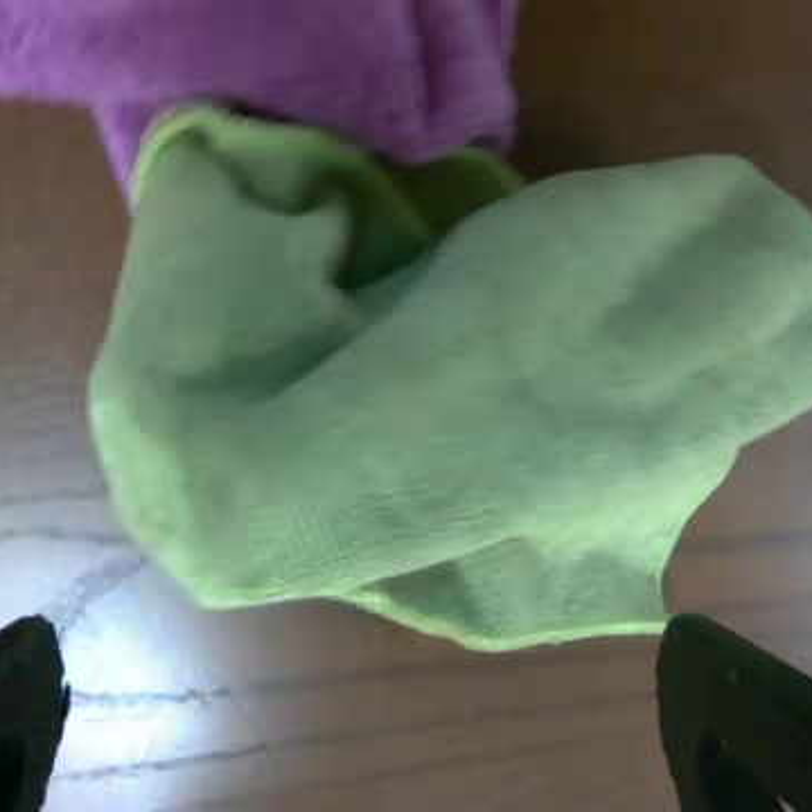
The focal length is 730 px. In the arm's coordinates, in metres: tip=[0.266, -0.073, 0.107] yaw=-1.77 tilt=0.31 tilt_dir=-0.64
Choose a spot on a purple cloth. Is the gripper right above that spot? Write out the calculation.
Purple cloth: at (244, 55)
Where the gripper would land: (319, 556)
Gap right in the image ≈ -0.013 m
Gap up in the image ≈ 0.098 m
Image right, in the arm's axes = (cos(yaw), sin(yaw)) = (cos(-1.77), sin(-1.77)) = (-0.198, -0.980)
Image up, in the arm's axes = (-sin(yaw), cos(yaw)) = (0.980, -0.198)
Move = gap right · image right + gap up · image up = -0.013 · (-0.198, -0.980) + 0.098 · (0.980, -0.198) = (0.099, -0.007) m
Target = tip + move = (0.266, -0.073) + (0.099, -0.007) = (0.365, -0.080) m
Length of the move = √(0.099² + (-0.007)²) = 0.099 m
Lined up (within 0.02 m)? 0.099 ≥ 0.02, so no
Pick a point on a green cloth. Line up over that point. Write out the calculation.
Green cloth: at (470, 429)
Where the gripper would land: (319, 556)
Gap right in the image ≈ 0.030 m
Gap up in the image ≈ 0.022 m
Image right, in the arm's axes = (cos(yaw), sin(yaw)) = (cos(-1.77), sin(-1.77)) = (-0.198, -0.980)
Image up, in the arm's axes = (-sin(yaw), cos(yaw)) = (0.980, -0.198)
Move = gap right · image right + gap up · image up = 0.030 · (-0.198, -0.980) + 0.022 · (0.980, -0.198) = (0.016, -0.034) m
Target = tip + move = (0.266, -0.073) + (0.016, -0.034) = (0.282, -0.107) m
Length of the move = √(0.016² + (-0.034)²) = 0.038 m
Lined up already (within 0.02 m)? 0.038 ≥ 0.02, so no
